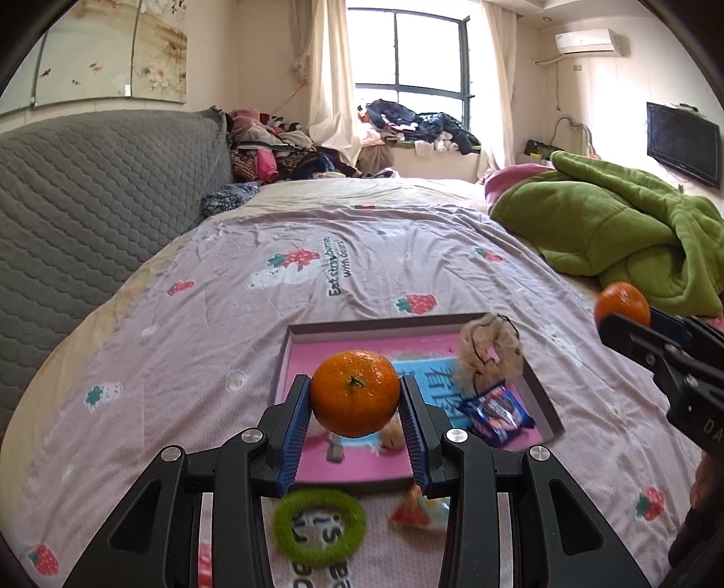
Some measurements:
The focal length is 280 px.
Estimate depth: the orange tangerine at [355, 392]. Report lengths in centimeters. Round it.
Roughly 10 cm

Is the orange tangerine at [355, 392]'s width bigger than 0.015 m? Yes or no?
Yes

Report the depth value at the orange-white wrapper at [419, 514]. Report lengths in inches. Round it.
Roughly 7 in

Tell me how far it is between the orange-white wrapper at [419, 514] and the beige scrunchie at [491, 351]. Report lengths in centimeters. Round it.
Roughly 21 cm

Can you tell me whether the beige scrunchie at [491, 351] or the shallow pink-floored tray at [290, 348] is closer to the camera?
The beige scrunchie

